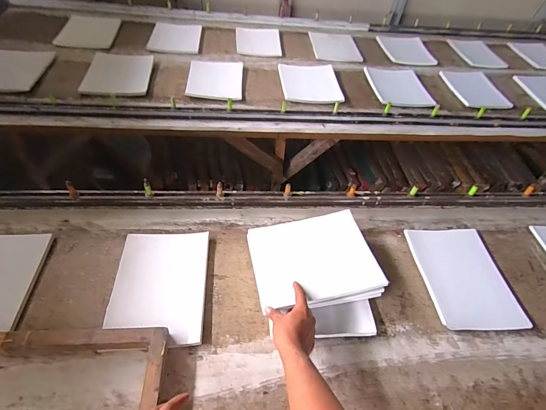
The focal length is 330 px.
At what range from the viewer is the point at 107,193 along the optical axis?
84.8cm

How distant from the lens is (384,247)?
849mm

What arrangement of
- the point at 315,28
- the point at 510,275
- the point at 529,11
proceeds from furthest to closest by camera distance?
1. the point at 529,11
2. the point at 315,28
3. the point at 510,275

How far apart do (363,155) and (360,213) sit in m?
0.700

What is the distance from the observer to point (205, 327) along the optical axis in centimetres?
68.6

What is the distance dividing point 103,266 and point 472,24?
6.105 feet

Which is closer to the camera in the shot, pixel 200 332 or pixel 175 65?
pixel 200 332

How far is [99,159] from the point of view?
169.8cm

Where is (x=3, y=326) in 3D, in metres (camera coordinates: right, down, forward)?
(-0.521, 0.235, 0.633)

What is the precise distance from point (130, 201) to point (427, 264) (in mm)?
772

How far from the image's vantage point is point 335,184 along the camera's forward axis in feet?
5.081

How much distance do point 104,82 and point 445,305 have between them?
1.244 m

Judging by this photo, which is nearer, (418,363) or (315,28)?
(418,363)

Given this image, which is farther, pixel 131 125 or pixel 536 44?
pixel 536 44

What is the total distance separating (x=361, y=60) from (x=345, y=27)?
28.9cm

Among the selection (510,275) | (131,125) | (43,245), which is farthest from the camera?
(131,125)

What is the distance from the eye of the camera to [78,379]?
0.605 meters

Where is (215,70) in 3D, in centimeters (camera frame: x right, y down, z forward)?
(-21.9, -51.3, 124.5)

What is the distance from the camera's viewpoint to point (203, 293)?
723mm

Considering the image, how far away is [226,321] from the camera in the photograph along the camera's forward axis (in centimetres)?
70.5

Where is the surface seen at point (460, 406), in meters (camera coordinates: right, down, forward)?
(0.362, 0.390, 0.633)

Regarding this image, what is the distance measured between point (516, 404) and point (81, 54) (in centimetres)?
163.5

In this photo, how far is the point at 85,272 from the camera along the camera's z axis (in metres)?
0.734
